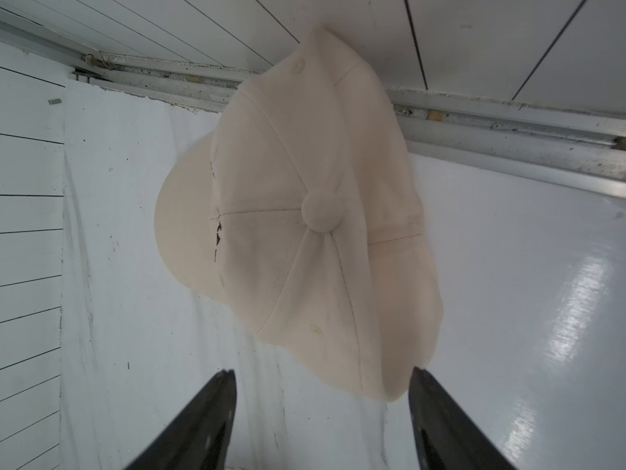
the spot at pixel (x=514, y=272) camera range (meters): 0.154
the spot at pixel (x=443, y=302) camera range (meters): 0.174
the spot at pixel (x=334, y=302) camera range (meters): 0.118
the spot at pixel (x=486, y=63) camera range (meters): 0.130
